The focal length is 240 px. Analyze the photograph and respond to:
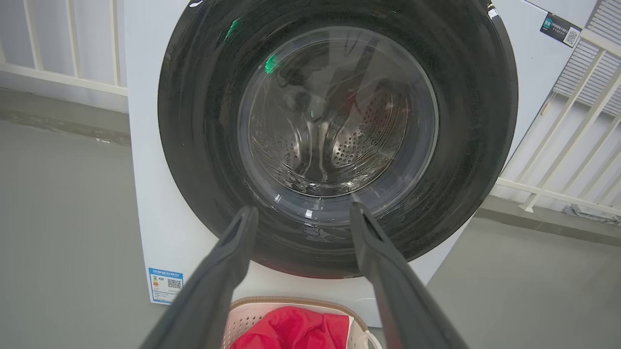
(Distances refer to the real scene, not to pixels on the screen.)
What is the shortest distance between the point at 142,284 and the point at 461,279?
927 mm

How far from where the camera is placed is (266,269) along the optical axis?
0.445 meters

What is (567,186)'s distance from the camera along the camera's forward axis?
1.032 m

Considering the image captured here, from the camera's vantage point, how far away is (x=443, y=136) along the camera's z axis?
320 mm

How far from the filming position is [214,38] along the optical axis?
249mm

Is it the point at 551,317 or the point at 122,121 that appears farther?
the point at 122,121

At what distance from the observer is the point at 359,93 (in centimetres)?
32.7

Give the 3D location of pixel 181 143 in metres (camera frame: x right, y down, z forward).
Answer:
(-0.156, -0.033, 0.293)

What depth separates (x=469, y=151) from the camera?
0.313 meters

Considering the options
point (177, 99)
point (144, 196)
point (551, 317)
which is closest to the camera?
point (177, 99)

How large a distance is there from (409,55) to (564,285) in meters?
1.206

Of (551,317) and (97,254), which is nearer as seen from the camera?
(97,254)

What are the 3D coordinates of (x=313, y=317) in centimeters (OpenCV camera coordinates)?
(1.0, 26.0, 41.4)

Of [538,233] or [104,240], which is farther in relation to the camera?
[538,233]

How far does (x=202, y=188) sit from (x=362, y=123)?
9.69 inches

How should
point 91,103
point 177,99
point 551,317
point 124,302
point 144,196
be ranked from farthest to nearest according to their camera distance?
point 91,103
point 551,317
point 124,302
point 144,196
point 177,99

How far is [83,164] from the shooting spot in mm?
802

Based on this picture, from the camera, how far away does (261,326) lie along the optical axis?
0.388m

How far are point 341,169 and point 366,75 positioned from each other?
149 mm

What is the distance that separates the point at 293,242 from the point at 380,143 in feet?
0.683

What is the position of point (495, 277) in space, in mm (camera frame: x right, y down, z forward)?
(674, 386, 830)

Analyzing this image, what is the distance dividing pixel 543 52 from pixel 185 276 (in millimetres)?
665

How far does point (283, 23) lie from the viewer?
0.257 meters
